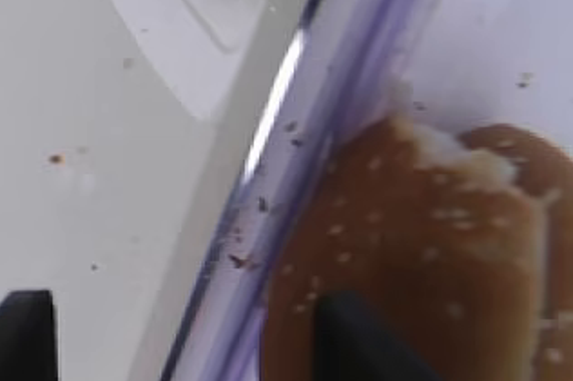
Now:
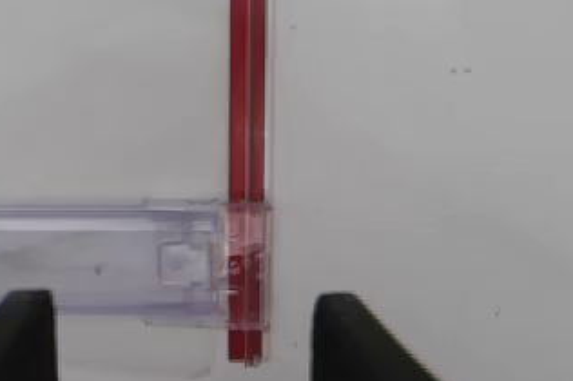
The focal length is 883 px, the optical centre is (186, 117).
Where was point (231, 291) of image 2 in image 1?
out of view
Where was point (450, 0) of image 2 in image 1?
out of view
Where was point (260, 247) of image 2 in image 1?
out of view
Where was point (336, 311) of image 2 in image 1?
on the gripper
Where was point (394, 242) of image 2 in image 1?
out of view
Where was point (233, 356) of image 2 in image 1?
out of view
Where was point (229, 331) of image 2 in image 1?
out of view
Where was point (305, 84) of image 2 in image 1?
out of view
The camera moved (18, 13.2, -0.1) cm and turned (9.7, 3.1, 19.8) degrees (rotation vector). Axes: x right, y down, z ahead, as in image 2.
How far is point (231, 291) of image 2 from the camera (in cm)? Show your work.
Same point in image 1: out of view, so can't triangulate
Depth ≈ 25.9 cm
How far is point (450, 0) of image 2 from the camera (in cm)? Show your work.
Same point in image 1: out of view, so can't triangulate
Depth ≈ 23.8 cm
